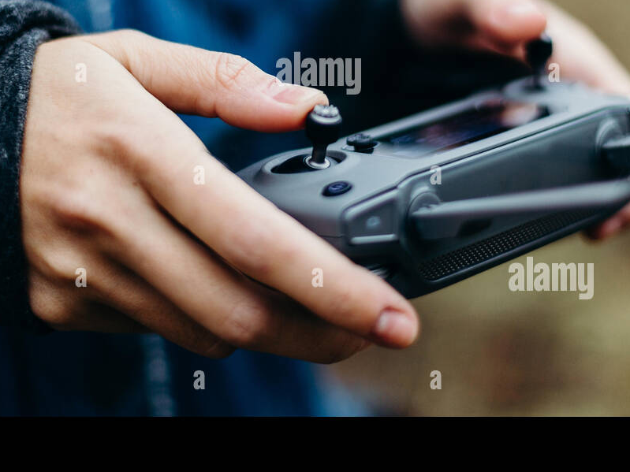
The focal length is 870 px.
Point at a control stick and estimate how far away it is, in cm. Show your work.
Pixel: (322, 133)
Opposite edges: (315, 167), (327, 105)
Size in pixels = sqrt((327 - 315)^2 + (167 - 105)^2) = 63 px
Real size ≈ 1.8 cm
Depth = focal length * real size / size in pixels = 870 * 1.8 / 63 = 24.9 cm
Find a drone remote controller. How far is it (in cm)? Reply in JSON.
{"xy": [482, 174], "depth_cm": 26.0}
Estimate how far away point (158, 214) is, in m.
0.225
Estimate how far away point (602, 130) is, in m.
0.295
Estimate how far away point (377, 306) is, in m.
0.225
